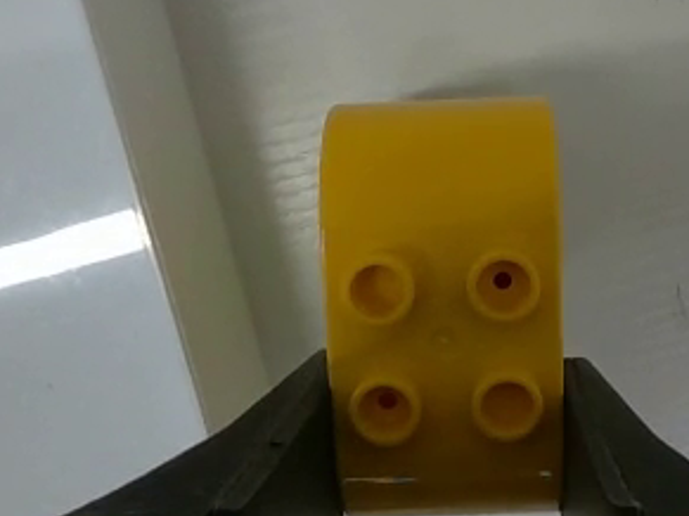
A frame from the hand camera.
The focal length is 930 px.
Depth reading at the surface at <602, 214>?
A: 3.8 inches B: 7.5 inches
B
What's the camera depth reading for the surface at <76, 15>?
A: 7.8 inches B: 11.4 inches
A
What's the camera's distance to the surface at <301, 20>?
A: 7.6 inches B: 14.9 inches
A
